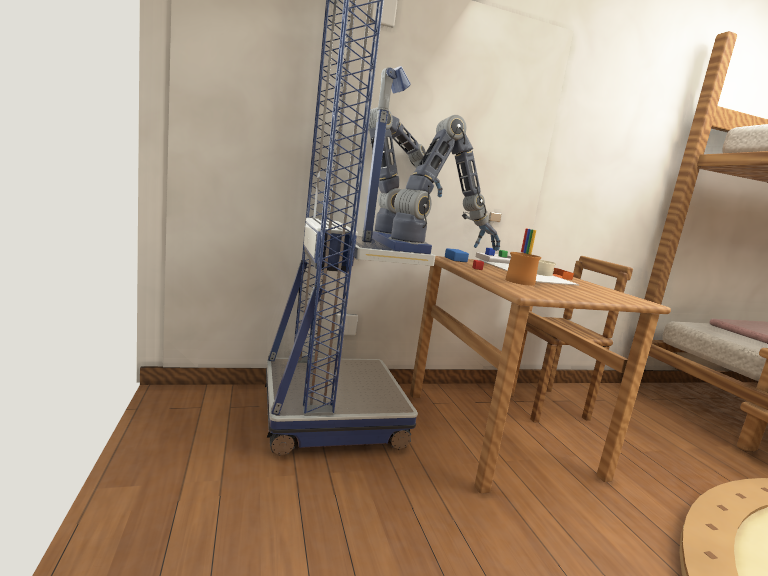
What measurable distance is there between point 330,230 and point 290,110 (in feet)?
2.550

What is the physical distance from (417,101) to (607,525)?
2011 millimetres

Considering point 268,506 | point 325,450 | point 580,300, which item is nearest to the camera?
point 268,506

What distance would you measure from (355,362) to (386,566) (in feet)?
3.617

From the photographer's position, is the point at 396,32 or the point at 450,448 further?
the point at 396,32

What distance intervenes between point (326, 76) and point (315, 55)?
0.586ft

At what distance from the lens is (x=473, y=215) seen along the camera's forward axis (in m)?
1.872

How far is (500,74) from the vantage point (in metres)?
2.229

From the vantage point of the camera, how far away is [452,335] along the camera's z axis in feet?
8.318

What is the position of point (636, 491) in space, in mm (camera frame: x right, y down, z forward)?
(1060, 855, 1787)

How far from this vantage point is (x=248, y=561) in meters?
1.218

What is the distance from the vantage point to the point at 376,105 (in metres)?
2.094

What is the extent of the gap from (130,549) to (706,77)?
11.558 ft

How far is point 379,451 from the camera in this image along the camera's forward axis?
1.821 m

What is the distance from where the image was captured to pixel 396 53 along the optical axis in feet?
6.760

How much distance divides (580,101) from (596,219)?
702 mm

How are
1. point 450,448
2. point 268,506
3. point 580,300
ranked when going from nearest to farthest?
point 268,506, point 580,300, point 450,448

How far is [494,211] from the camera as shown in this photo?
2.413 metres

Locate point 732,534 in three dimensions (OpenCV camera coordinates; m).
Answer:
(1.245, 0.881, 1.521)

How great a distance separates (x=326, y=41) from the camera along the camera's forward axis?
1.889m

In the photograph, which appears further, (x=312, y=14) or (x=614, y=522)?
(x=312, y=14)

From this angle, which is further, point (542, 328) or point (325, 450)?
point (542, 328)

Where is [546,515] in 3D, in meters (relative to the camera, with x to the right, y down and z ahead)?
(0.600, 0.839, 1.570)
